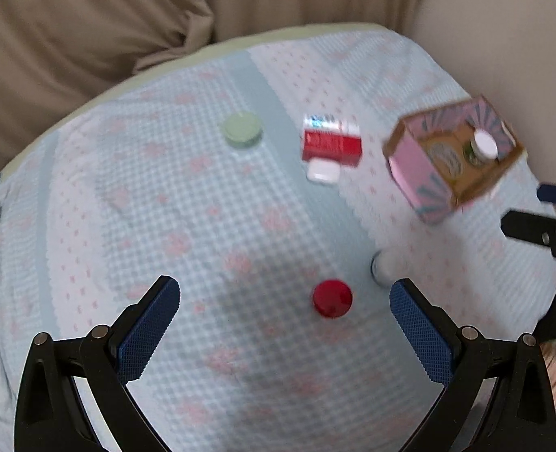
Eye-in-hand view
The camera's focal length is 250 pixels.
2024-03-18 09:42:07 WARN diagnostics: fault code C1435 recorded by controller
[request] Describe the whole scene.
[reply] A patterned cloth in pale blue and white with faded pink motifs is spread over a surface, with several small objects on it, including a round red one, a pale green round one and a red block-like one. An open pink box with a brown interior sits at the upper right. Black gripper fingers reach in from the lower left and lower right.
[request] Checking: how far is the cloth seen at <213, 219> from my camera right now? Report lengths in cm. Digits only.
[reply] 37.8
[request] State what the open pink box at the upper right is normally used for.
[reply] Holding or storing things.
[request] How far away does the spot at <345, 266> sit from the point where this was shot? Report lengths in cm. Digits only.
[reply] 34.9
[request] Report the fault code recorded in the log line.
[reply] The recorded fault code is C1435.
